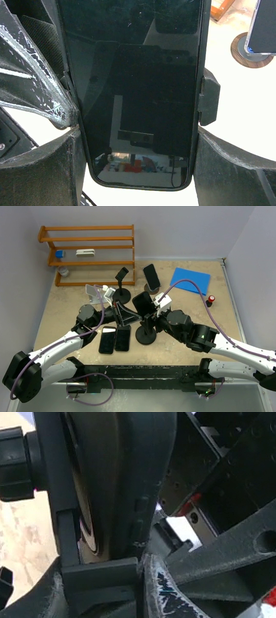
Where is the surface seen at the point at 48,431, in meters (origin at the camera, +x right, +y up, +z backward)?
(-0.032, 0.030, -0.148)

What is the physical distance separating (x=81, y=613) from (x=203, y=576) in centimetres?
4.6

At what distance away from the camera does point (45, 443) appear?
0.15 meters

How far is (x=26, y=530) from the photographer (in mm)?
550

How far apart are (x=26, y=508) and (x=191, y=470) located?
1.332 feet

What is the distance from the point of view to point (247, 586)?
0.596 feet

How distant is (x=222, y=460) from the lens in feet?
0.64

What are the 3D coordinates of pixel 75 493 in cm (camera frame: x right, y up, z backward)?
(-2.1, 0.7, -14.3)

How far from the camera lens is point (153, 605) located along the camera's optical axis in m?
0.11

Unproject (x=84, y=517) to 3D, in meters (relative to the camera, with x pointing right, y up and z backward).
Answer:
(-0.018, -0.001, -0.144)

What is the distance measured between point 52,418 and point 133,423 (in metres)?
0.07

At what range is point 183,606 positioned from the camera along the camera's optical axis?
0.11 metres

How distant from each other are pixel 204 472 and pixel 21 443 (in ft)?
0.29

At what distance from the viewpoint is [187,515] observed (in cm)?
22.4

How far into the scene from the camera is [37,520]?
1.896 ft

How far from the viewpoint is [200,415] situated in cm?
21.7

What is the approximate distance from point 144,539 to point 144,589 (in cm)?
1.5
